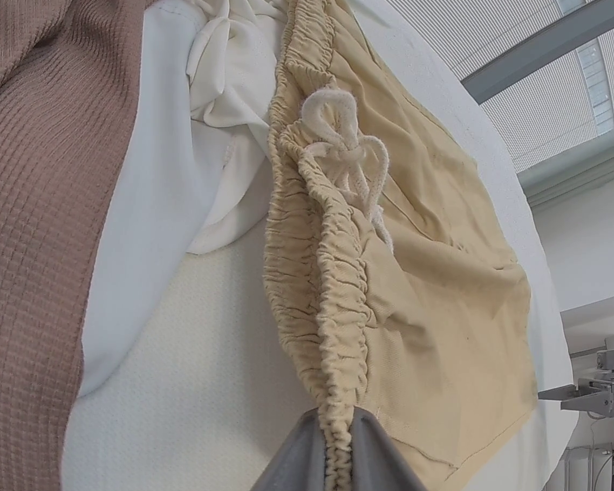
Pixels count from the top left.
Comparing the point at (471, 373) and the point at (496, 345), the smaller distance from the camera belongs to the point at (471, 373).
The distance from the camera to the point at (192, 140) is 11.8 cm.
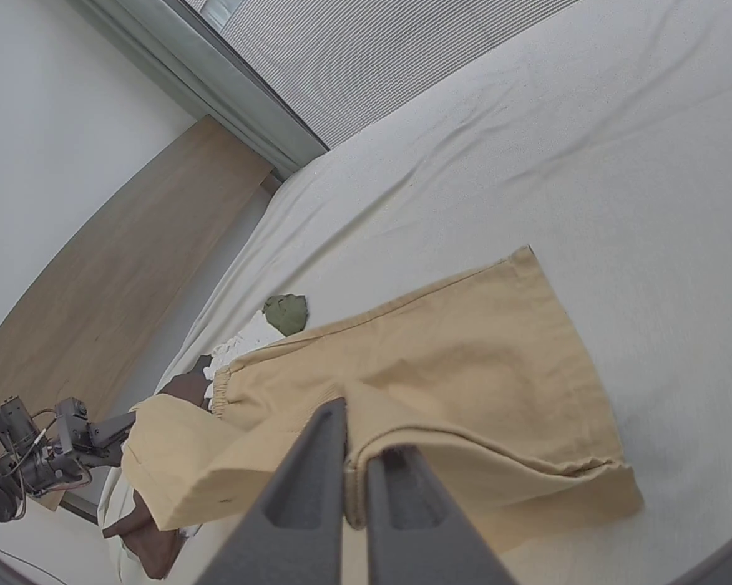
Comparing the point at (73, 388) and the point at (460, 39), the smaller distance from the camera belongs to the point at (73, 388).
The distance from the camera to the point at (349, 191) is 75.8 cm.
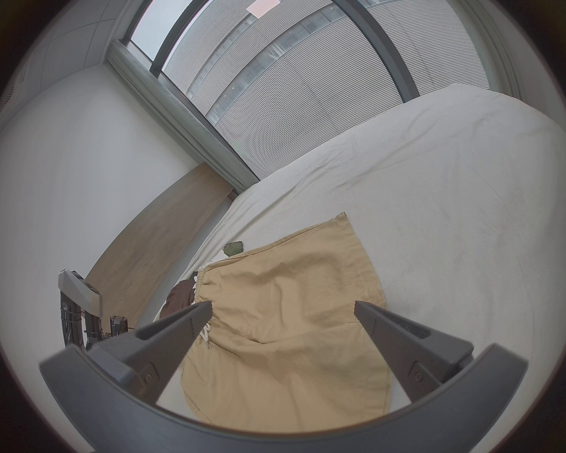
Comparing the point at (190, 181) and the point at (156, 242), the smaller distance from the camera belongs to the point at (156, 242).
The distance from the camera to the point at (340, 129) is 92.6 cm.
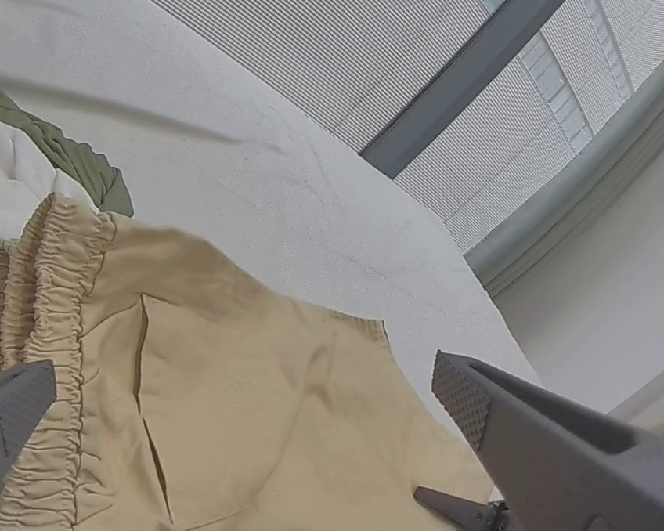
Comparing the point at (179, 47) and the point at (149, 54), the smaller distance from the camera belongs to the point at (149, 54).
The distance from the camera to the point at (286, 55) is 114.1 cm.
